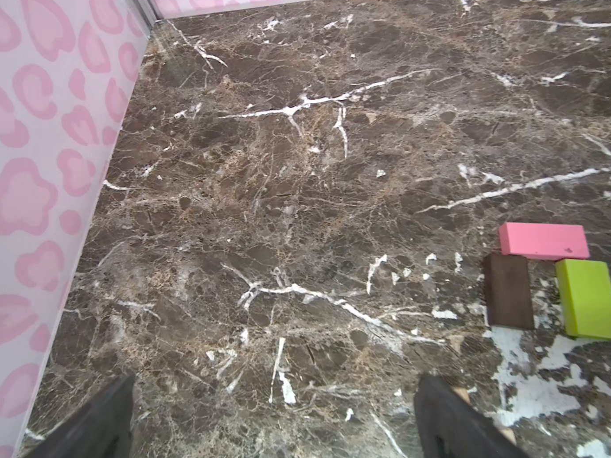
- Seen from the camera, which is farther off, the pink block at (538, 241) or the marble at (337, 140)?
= marble
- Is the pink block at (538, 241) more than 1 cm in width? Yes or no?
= yes
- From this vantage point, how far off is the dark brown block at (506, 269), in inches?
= 10.5
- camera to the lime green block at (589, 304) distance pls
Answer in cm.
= 24.6
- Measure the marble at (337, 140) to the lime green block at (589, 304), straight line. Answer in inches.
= 10.7
